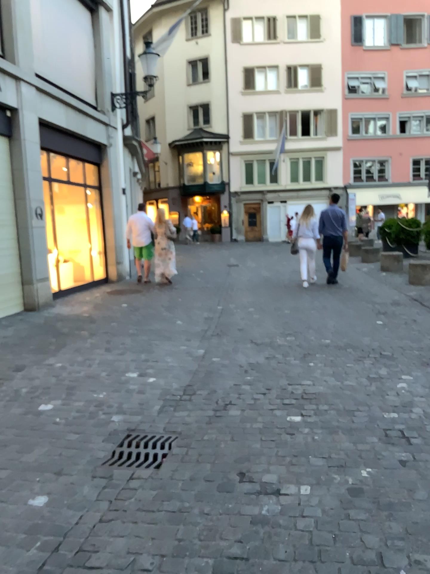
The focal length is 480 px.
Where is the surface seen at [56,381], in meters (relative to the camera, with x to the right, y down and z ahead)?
(-1.38, 0.88, 4.22)

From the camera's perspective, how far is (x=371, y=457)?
2693 mm

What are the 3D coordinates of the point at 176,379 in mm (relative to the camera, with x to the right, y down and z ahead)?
(-330, 873, 4285)

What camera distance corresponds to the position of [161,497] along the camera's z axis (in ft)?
7.95

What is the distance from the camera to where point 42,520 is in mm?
2275

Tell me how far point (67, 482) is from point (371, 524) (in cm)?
157

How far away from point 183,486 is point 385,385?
1.99 metres

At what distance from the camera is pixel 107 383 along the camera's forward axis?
418 cm

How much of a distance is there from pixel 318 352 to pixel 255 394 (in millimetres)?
1261

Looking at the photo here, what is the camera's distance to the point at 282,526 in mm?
2123

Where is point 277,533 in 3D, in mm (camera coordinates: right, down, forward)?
(275, 1090, 2078)

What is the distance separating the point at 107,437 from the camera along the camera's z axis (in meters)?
3.16

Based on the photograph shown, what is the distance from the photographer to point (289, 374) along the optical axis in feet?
13.8

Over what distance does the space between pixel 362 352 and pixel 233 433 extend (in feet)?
6.89

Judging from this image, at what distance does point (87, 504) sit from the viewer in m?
2.40

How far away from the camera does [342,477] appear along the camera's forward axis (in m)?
2.50
